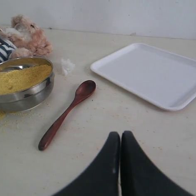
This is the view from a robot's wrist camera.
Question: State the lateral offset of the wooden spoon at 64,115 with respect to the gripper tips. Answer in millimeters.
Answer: left by 102mm

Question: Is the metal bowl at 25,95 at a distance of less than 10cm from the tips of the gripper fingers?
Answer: no

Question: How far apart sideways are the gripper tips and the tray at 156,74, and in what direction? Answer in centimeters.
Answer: right by 8.5cm

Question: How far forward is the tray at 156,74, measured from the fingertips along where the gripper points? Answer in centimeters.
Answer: around 36.1cm

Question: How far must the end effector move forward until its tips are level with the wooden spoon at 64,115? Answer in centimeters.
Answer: around 23.5cm

